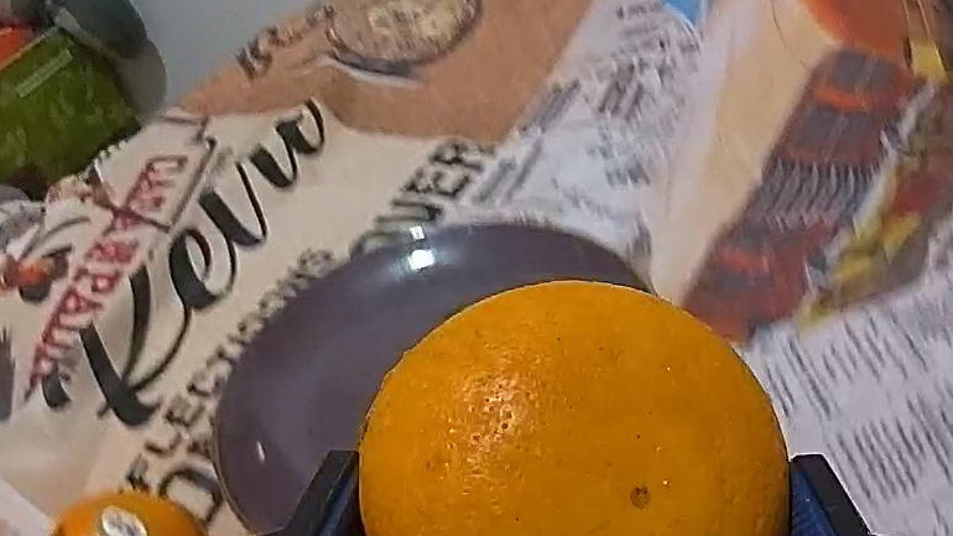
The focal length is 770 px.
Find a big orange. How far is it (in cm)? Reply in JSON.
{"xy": [568, 458], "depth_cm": 9.3}
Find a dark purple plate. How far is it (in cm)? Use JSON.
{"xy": [300, 391], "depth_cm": 32.3}
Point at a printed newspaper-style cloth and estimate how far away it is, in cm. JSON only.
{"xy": [781, 123], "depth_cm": 41.5}
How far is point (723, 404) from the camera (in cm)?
10.2
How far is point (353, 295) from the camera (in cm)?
36.1
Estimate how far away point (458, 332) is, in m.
0.107
